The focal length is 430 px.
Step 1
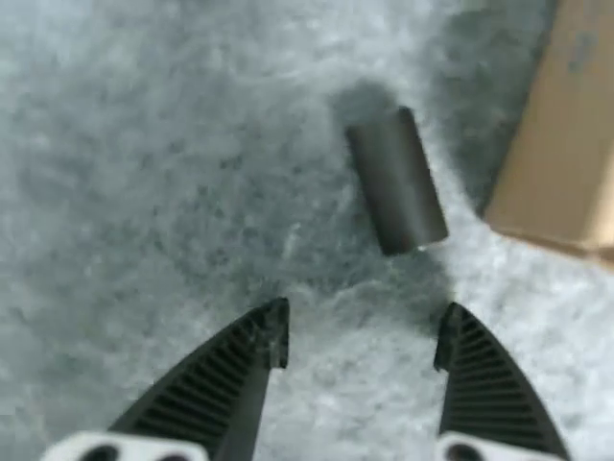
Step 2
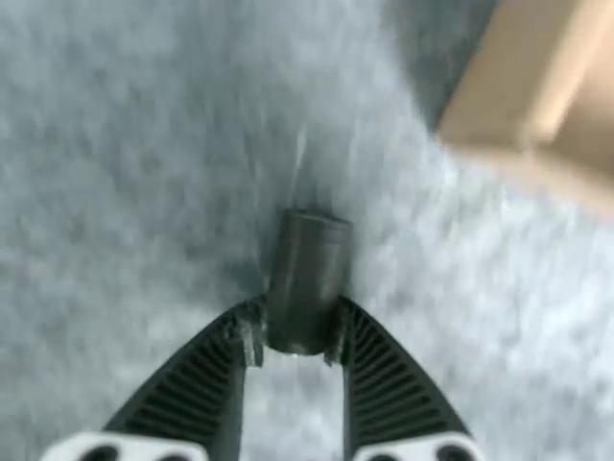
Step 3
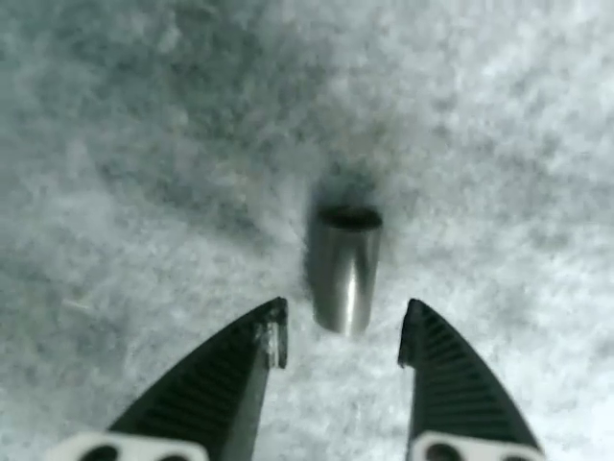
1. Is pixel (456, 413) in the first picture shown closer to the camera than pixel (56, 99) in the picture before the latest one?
yes
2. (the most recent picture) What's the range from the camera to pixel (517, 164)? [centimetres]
~11.8 centimetres
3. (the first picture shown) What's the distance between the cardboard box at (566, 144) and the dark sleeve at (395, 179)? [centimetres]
~3.7 centimetres
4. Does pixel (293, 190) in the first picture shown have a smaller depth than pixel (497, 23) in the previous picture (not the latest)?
no
